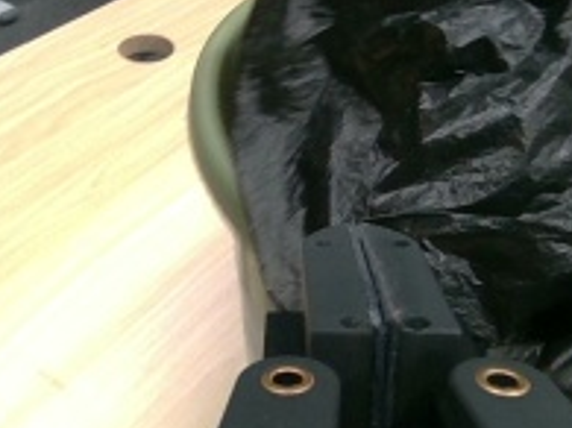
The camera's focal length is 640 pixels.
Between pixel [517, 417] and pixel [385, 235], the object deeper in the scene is pixel [385, 235].
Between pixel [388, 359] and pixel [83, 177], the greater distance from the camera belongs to pixel [83, 177].
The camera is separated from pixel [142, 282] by 38.7 cm.
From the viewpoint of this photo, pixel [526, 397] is 6.8 cm away.
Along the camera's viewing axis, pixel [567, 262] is 11.9 cm out.
